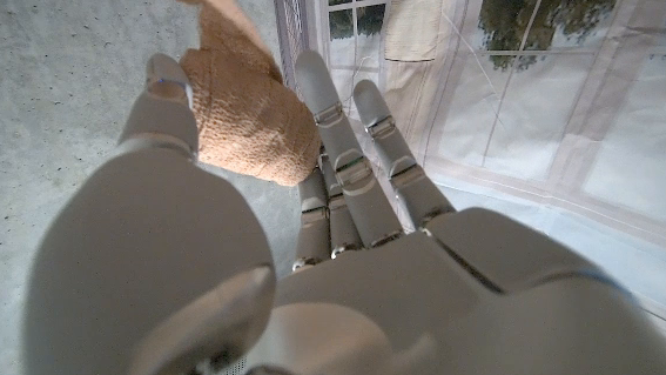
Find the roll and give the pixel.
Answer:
(248, 113)

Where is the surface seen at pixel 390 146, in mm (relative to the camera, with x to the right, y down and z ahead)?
(27, -18, 127)

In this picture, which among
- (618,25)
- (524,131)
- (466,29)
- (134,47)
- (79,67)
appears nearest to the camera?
(618,25)

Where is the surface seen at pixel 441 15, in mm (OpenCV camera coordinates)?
(184, -272, 468)

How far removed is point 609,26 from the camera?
322 mm

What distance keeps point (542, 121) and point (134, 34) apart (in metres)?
0.831

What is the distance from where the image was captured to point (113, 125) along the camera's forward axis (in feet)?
2.027

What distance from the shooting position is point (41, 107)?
51.3 centimetres

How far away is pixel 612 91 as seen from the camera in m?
0.326

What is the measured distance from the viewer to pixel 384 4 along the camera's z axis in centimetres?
54.7

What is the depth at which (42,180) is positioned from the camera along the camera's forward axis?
0.550 metres

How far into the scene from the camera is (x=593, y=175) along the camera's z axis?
1.185 ft

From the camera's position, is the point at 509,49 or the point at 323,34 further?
the point at 323,34

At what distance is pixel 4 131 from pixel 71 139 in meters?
0.102

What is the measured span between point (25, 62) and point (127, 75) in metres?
0.173

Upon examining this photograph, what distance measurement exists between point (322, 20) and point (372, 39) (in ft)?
0.557

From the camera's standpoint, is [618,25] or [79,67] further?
[79,67]

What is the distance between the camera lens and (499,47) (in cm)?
40.9
